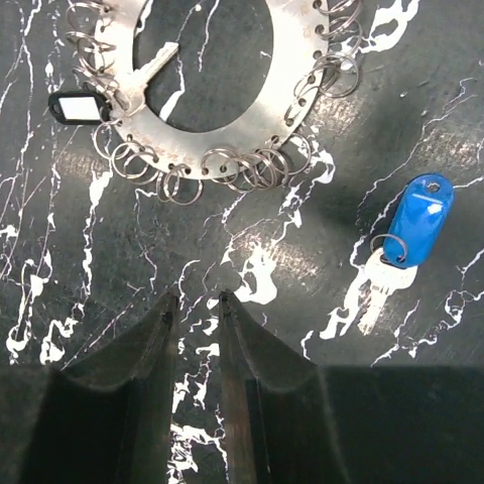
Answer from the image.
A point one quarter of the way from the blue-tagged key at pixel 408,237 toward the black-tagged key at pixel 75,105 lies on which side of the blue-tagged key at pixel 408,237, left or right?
Left.
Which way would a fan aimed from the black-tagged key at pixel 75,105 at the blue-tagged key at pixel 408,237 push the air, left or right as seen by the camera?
Right.
